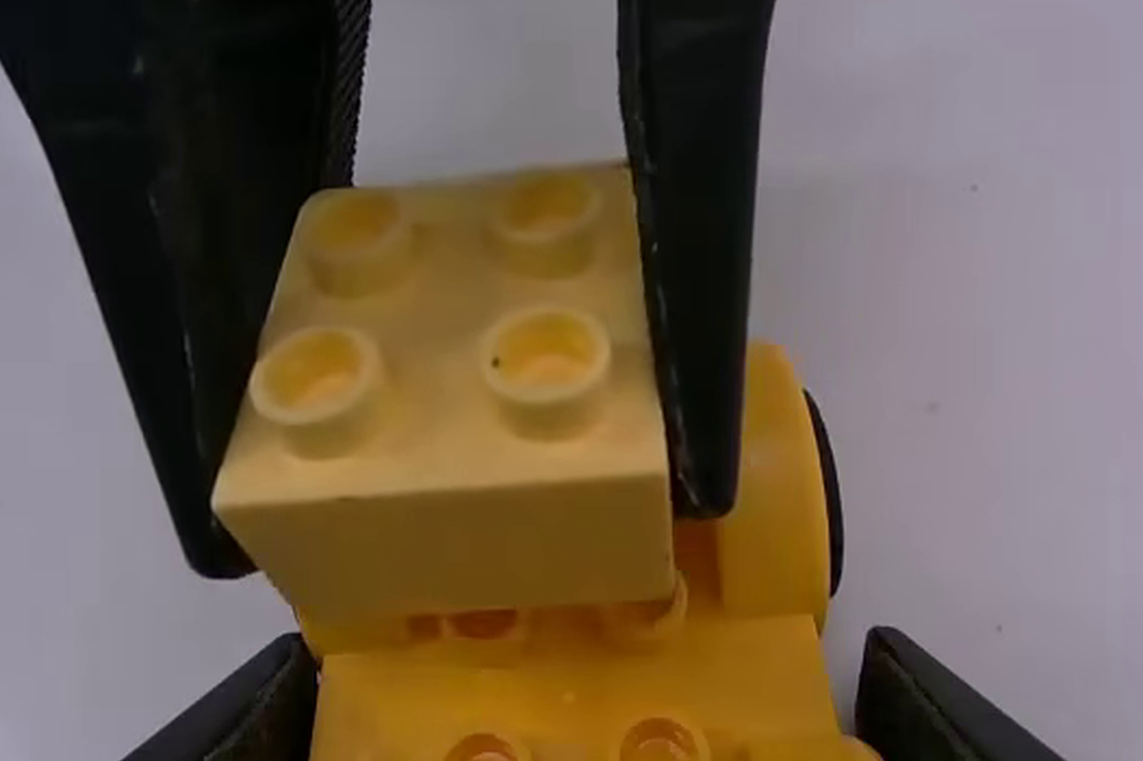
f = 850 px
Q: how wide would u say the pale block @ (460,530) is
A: 32 mm or so.
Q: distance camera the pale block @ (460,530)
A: I'd estimate 64 mm.
